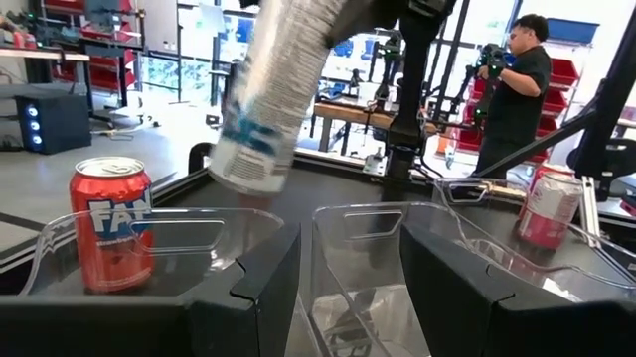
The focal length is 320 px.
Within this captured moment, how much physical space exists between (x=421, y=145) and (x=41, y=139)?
3.698 metres

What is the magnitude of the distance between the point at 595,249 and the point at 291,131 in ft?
2.391

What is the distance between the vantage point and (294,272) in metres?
0.092

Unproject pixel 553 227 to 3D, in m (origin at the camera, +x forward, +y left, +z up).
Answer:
(0.619, -0.451, -0.088)

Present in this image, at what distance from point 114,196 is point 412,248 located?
32.7 cm

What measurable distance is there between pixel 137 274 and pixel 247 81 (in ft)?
0.799

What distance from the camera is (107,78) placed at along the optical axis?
4.133 metres

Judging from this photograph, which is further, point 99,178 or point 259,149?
point 99,178

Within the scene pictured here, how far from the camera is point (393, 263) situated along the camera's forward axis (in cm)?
36.7

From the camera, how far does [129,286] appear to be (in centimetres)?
32.2

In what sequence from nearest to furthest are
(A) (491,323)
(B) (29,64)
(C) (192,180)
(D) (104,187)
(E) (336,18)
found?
(A) (491,323), (E) (336,18), (D) (104,187), (C) (192,180), (B) (29,64)

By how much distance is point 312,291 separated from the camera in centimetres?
35.2

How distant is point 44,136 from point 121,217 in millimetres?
3682

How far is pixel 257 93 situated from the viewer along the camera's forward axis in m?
0.210

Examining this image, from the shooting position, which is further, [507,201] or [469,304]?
[507,201]

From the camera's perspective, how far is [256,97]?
211 millimetres

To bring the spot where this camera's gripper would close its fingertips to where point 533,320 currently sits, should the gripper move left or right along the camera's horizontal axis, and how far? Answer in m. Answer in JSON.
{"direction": "right", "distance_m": 0.023}

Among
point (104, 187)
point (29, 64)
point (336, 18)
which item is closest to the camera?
point (336, 18)

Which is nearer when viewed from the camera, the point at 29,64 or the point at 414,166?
the point at 414,166

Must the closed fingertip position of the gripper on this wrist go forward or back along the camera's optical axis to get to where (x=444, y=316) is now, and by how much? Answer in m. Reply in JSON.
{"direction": "back", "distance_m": 0.034}

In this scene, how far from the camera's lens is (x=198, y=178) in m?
0.663

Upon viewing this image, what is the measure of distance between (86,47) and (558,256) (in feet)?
15.533

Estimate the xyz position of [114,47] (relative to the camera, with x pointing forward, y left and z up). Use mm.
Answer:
(3790, 2459, 1617)

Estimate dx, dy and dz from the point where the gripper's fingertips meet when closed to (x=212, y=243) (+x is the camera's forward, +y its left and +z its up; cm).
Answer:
(23.8, 12.8, -4.7)

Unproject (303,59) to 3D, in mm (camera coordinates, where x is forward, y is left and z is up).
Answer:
(207, 11, 79)

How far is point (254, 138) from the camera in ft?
0.720

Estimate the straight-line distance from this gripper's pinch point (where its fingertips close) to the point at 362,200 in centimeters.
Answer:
61.8
